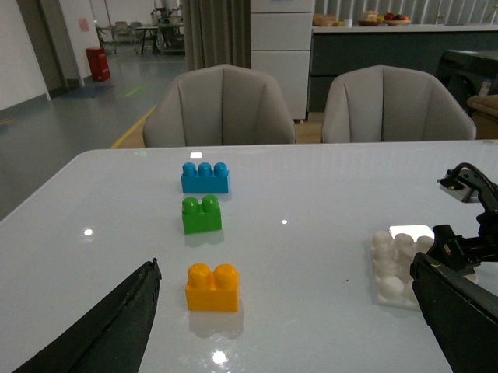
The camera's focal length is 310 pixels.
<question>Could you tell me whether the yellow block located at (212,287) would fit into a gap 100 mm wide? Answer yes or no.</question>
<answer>Yes.</answer>
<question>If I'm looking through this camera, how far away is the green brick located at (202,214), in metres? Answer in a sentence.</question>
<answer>From where the picture was taken, the green brick located at (202,214) is about 0.512 m away.</answer>
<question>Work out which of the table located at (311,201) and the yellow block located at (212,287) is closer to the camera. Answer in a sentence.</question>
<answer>Checking the table located at (311,201) against the yellow block located at (212,287), the one with less depth is the yellow block.</answer>
